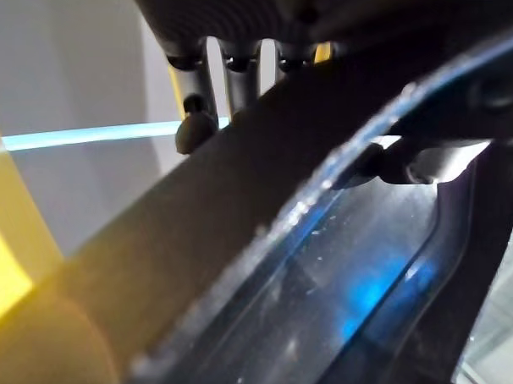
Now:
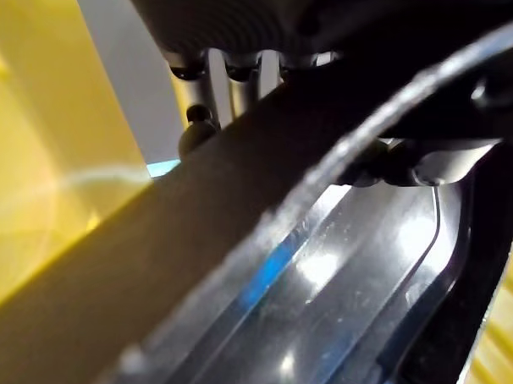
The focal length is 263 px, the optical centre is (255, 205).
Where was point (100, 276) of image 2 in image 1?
on the gripper
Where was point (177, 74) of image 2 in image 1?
on the gripper
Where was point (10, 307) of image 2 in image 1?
on the gripper
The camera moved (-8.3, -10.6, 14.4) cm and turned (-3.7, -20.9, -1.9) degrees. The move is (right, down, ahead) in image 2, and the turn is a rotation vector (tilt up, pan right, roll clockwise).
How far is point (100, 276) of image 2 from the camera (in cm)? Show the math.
Match in image 1: it moves with the camera, so can't triangulate
Depth ≈ 4.7 cm
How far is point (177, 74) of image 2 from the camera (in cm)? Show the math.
Match in image 1: it moves with the camera, so can't triangulate
Depth ≈ 10.2 cm
